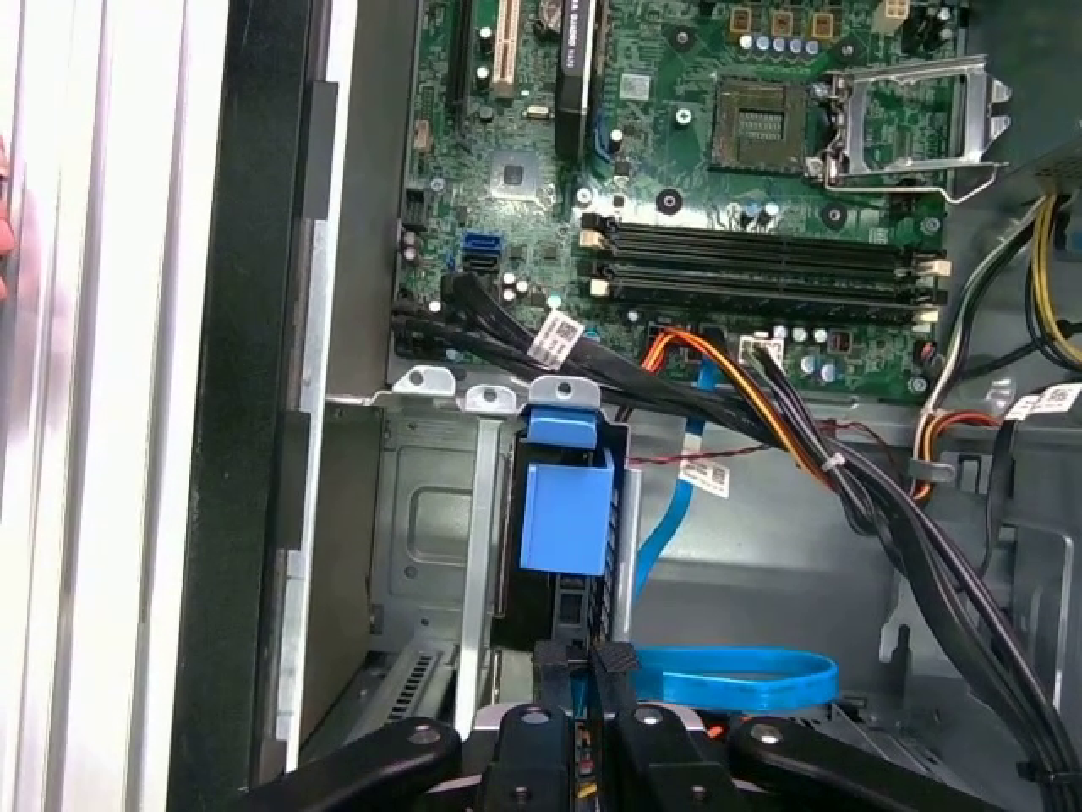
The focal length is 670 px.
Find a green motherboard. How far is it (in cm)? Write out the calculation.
Position in the image: (704, 131)
Endpoints: (408, 158), (943, 206)
Size in pixels = sqrt((943 - 408)**2 + (206 - 158)**2) = 537 px
Real size ~ 24.5 cm
Depth = focal length * real size / size in pixels = 670 * 24.5 / 537 = 30.6 cm
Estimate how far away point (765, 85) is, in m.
0.304
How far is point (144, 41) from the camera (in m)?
0.330
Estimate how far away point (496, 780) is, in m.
0.093
